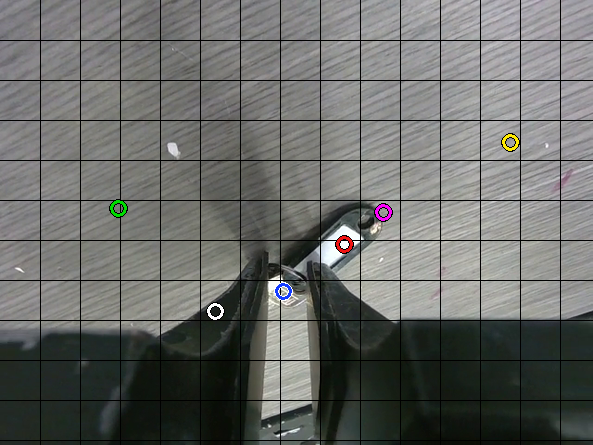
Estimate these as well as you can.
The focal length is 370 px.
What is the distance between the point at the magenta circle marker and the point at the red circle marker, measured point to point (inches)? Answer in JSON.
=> {"estimate_in": 0.8}
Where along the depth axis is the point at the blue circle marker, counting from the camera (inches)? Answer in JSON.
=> {"estimate_in": 6.3}
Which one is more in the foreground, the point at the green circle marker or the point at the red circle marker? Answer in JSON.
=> {"estimate": "point at the green circle marker"}
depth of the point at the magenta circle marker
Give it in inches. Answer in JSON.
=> {"estimate_in": 5.7}
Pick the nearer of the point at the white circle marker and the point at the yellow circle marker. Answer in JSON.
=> {"estimate": "point at the white circle marker"}
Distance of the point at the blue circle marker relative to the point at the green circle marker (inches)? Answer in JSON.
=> {"estimate_in": 2.9}
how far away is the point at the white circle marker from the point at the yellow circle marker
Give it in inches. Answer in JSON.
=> {"estimate_in": 4.6}
